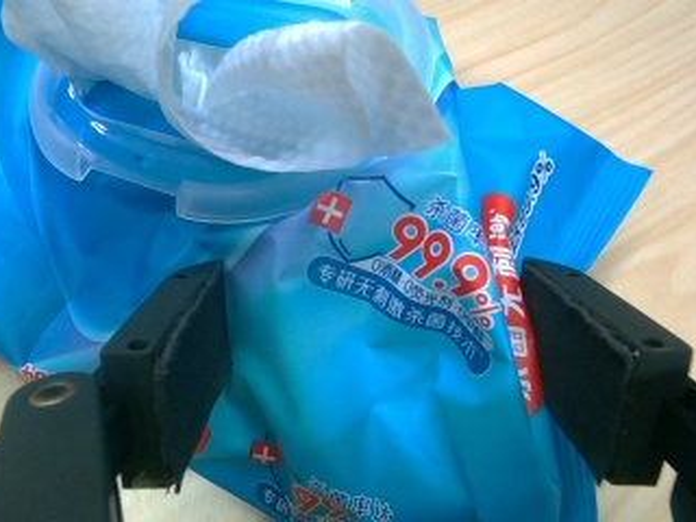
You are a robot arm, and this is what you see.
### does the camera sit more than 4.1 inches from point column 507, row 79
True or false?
true

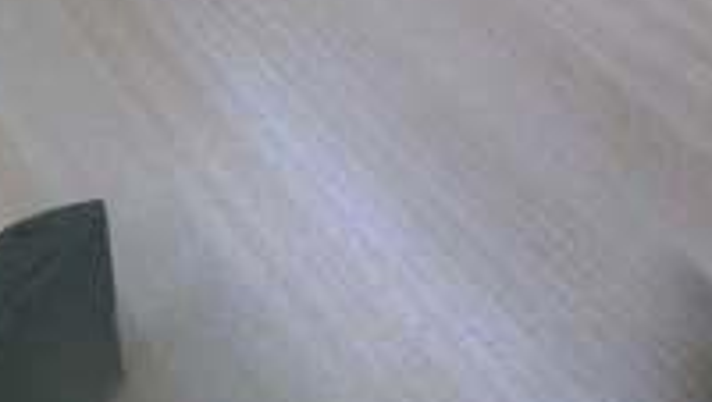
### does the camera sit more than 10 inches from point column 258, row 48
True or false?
false

